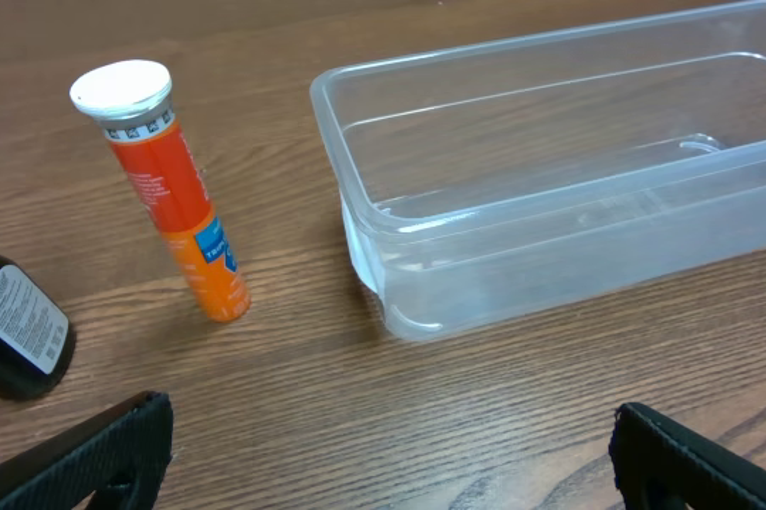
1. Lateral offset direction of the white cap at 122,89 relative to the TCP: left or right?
Left
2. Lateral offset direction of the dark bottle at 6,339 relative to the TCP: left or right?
Left
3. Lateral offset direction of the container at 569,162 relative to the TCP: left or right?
Right
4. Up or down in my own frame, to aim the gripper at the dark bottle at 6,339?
Down
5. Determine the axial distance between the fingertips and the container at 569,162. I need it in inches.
10.6 in
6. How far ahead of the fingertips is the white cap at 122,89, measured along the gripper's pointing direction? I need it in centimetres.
10.1 cm
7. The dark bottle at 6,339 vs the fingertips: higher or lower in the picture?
Higher
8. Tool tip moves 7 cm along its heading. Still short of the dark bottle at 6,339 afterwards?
Yes
